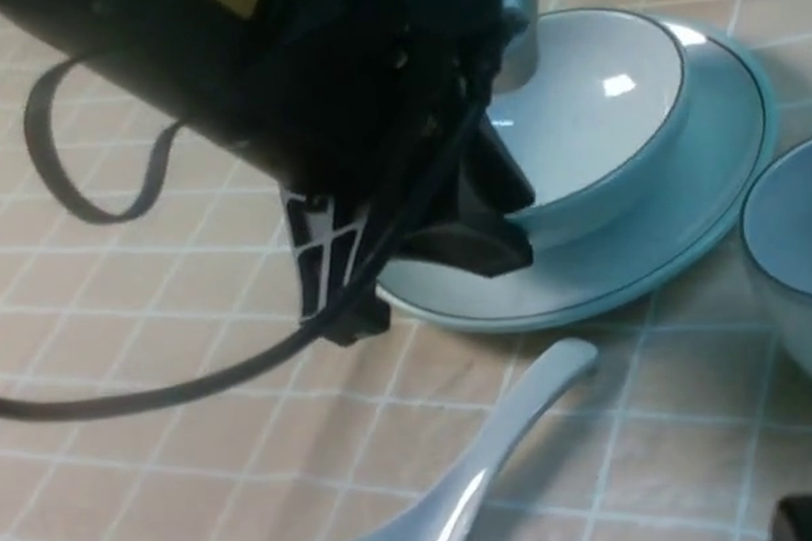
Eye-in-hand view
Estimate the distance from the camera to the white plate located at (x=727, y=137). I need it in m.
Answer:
Maybe 0.468 m.
